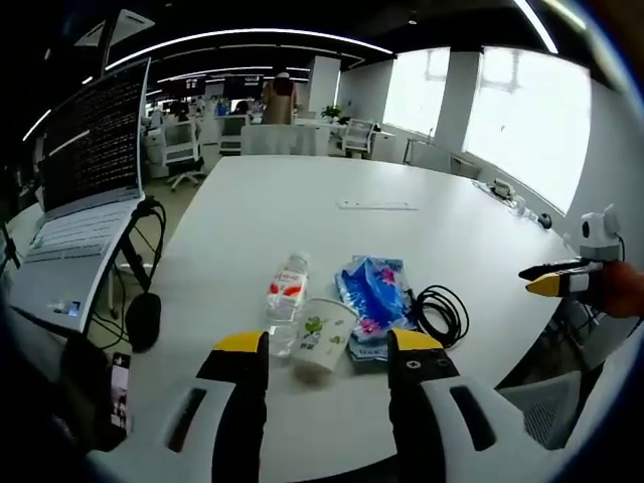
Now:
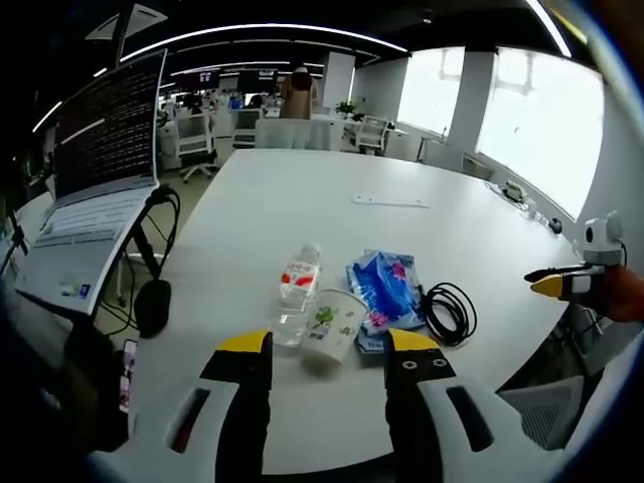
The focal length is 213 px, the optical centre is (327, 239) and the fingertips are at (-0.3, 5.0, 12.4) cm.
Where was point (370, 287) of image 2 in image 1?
[359, 293]
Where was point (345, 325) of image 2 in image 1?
[335, 334]
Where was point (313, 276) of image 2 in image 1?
[301, 285]
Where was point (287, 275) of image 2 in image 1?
[275, 285]
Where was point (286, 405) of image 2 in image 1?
[280, 413]
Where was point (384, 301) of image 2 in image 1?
[374, 307]
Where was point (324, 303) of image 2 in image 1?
[313, 313]
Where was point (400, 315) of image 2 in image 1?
[391, 321]
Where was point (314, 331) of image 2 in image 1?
[304, 341]
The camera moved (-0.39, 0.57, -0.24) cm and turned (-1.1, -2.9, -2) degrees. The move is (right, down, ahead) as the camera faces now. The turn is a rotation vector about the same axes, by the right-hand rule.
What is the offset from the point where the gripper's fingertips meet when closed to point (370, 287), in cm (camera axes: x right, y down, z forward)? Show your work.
Same point in image 1: (359, 293)
Lens distortion: small
Without the rotation = (359, 293) rotated by (1.1, 2.9, 2) degrees = (368, 290)
Disparity in y = 290 − 287 = 3 px, too small to triangulate
Depth by eye ≈ 32.8 cm
Right of the camera ≈ 6.8 cm
Down from the camera ≈ 7.6 cm
Offset = (right, down, depth) − fingertips = (6.8, 7.6, 32.8) − (-0.3, 5.0, 12.4) = (7.1, 2.6, 20.4) cm
Between the fingers? no
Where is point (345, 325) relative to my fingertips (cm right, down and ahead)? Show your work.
Same point in image 1: (335, 334)
Lens distortion: small
Without the rotation = (335, 334) rotated by (1.1, 2.9, 2) degrees = (342, 330)
Disparity in y = 330 − 325 = 5 px, too small to triangulate
Depth by eye ≈ 23.0 cm
Right of the camera ≈ 2.0 cm
Down from the camera ≈ 9.8 cm
Offset = (right, down, depth) − fingertips = (2.0, 9.8, 23.0) − (-0.3, 5.0, 12.4) = (2.3, 4.8, 10.6) cm
Between the fingers? no
